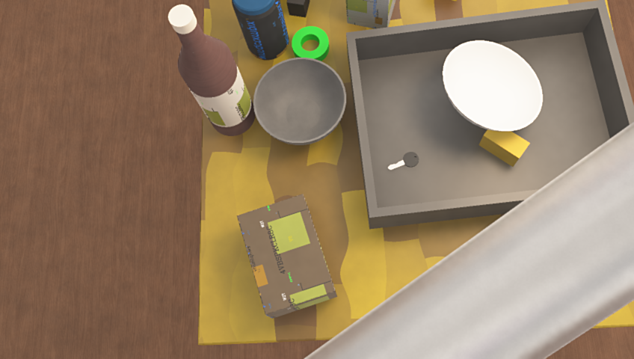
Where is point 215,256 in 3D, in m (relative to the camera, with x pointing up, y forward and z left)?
(-0.120, 0.960, 0.157)

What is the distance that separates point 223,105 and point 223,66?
86 millimetres

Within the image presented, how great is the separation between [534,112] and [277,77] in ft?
1.311

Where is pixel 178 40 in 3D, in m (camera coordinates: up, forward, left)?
(0.435, 1.947, 0.435)

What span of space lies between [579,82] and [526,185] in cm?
19.7

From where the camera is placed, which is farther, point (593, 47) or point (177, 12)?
point (593, 47)

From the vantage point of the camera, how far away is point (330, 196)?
974 mm

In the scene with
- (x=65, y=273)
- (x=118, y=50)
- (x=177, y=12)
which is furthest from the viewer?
(x=118, y=50)

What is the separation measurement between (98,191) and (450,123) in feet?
3.923

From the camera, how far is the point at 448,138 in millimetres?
984

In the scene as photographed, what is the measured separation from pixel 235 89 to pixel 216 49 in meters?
0.085

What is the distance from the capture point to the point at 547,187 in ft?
1.109

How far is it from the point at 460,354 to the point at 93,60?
1.867 metres

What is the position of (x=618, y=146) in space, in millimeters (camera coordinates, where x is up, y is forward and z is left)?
(17, 320, -155)

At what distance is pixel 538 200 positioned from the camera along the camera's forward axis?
330 millimetres

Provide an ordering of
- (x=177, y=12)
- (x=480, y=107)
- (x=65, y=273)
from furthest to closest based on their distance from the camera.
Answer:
(x=65, y=273), (x=480, y=107), (x=177, y=12)

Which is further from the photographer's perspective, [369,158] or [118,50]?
[118,50]

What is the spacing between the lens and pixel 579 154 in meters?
0.960

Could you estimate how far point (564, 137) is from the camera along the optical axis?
0.969 metres

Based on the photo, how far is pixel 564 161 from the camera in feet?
3.143

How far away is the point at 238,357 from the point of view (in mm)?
1647

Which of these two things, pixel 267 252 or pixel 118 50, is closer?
pixel 267 252

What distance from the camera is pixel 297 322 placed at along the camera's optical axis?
921mm
